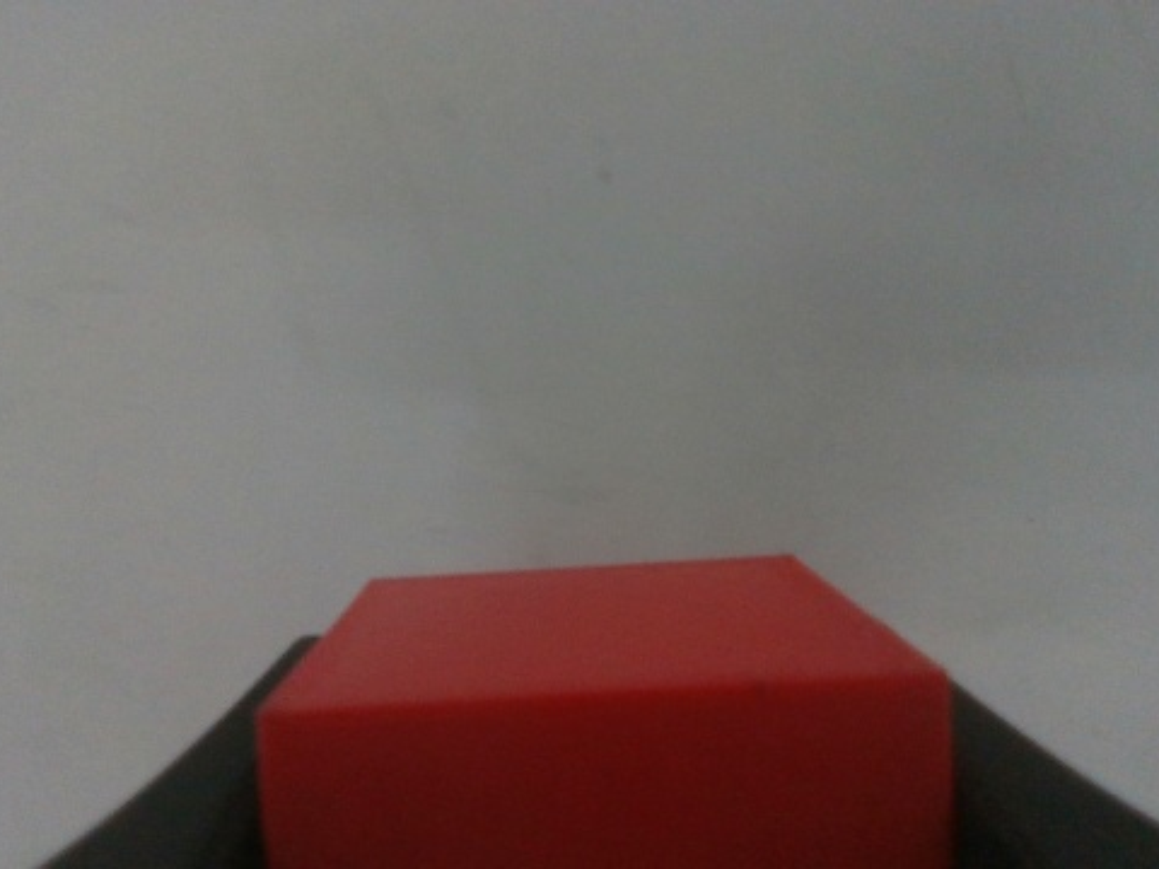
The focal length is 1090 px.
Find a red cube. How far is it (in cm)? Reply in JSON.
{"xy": [600, 713], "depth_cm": 9.6}
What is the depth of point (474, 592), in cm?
15.5
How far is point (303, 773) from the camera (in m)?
0.09
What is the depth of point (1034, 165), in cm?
17.9
